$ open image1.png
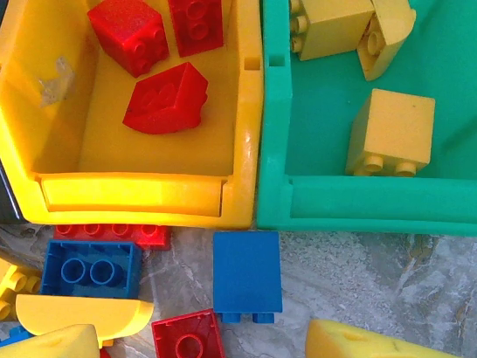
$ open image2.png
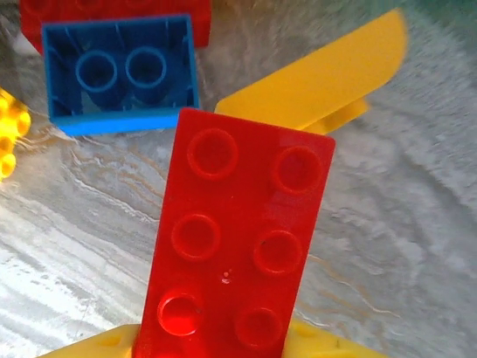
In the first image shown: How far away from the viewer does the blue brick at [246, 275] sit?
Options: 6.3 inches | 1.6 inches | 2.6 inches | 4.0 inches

6.3 inches

